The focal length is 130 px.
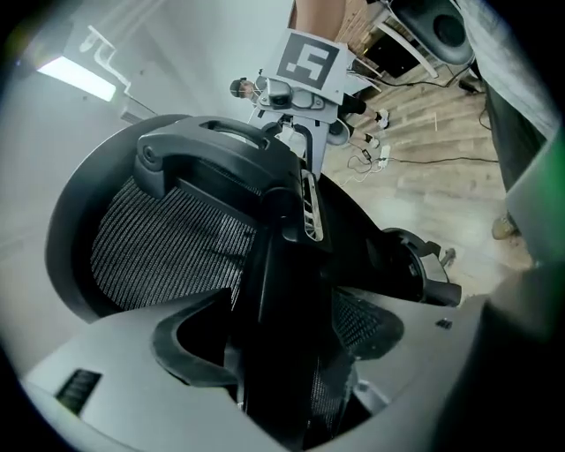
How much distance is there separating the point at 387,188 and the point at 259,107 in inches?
71.89

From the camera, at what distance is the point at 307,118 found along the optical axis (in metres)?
0.147

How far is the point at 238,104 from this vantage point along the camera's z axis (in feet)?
11.417

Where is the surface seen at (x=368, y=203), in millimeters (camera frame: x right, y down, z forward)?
(1166, -284, 1617)

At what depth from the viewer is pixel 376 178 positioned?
155.9 cm

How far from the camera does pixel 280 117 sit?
149 mm

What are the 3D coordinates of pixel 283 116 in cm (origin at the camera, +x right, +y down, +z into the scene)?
(0.2, -14.7, 15.3)

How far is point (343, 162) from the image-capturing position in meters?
2.387

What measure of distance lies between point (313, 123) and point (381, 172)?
6.382 ft

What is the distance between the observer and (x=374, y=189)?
1566 mm

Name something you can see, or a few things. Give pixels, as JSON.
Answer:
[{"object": "office chair", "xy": [222, 160]}]

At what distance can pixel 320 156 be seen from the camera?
170 mm

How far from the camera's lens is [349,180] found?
2.122 m
